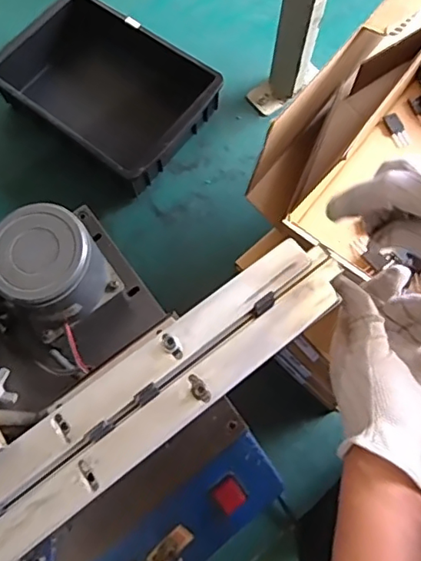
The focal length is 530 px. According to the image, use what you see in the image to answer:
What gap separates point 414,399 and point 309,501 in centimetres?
31.2

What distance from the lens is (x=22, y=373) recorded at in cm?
48.1

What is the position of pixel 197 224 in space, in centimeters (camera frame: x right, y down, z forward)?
(-1.9, -8.1, 72.6)

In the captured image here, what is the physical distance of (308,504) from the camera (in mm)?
652

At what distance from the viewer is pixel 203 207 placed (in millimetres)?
735

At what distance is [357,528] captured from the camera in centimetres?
35.9

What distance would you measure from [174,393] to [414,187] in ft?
0.653

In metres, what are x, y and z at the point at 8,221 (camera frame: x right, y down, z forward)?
(-0.153, -0.046, 0.391)

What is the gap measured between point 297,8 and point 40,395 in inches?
20.78

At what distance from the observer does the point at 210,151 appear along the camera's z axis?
2.503 feet

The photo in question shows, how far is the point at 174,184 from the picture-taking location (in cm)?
74.3

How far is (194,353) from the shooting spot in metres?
0.368

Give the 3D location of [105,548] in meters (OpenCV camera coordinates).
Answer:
(-0.087, 0.209, 0.473)

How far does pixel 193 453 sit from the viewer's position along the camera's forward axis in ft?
1.550

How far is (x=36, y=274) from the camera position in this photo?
15.05 inches

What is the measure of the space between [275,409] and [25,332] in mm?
318

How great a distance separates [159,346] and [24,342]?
6.78 inches

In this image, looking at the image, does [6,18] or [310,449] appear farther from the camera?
[6,18]

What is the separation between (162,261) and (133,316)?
21.0 centimetres
